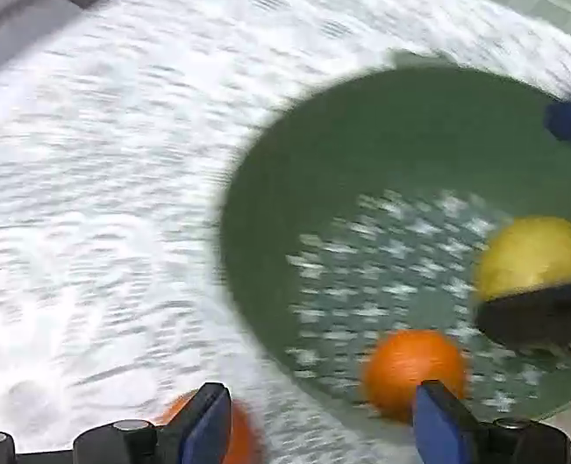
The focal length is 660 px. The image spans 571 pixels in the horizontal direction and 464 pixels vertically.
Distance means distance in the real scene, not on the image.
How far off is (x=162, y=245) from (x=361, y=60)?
197mm

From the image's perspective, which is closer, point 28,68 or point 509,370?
point 509,370

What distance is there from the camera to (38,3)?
140.0 centimetres

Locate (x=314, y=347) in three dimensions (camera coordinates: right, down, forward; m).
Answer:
(0.014, 0.058, 0.327)

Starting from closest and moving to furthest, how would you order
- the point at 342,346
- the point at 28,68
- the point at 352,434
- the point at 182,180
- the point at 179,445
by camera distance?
1. the point at 179,445
2. the point at 352,434
3. the point at 342,346
4. the point at 182,180
5. the point at 28,68

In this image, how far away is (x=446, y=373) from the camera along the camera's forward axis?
0.871 feet

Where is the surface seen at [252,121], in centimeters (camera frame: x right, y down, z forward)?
(-2.3, -7.4, 43.4)

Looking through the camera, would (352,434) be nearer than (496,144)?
Yes

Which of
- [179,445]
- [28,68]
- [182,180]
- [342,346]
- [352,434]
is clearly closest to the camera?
[179,445]

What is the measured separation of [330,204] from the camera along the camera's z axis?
0.36 meters

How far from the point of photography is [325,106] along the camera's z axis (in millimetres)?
325

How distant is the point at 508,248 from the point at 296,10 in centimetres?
30.7

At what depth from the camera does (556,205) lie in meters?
0.32

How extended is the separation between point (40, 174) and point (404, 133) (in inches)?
9.79

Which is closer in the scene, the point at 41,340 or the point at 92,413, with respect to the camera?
the point at 92,413

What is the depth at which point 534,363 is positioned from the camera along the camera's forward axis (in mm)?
298

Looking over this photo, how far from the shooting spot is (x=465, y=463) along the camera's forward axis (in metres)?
0.10

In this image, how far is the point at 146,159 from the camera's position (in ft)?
1.39

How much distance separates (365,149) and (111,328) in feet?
0.56

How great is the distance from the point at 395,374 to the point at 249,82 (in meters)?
0.26

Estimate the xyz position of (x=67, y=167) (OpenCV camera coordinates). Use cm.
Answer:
(-14.9, -4.4, 43.1)

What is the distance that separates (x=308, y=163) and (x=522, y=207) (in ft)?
0.40

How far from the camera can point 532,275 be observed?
271mm
